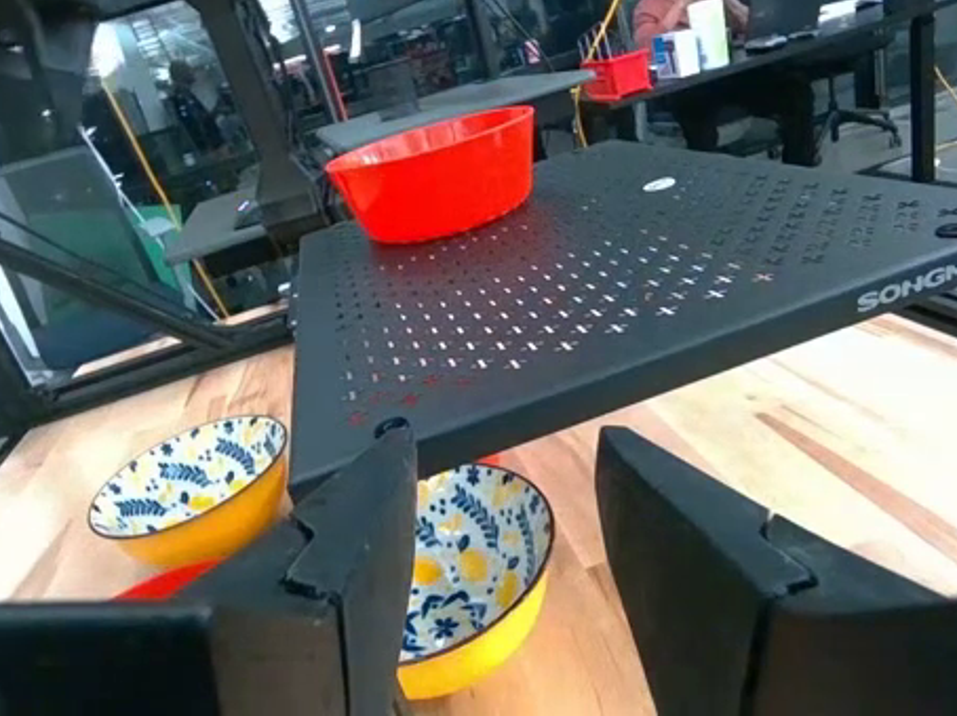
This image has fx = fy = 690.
**Relative to where the floral mini bowl at [485, 516] is in the frame, is the red bowl at [433, 180] up or down?**
up

**Which way should the gripper move sideways to get away from the red bowl at [433, 180], left or right?**
right

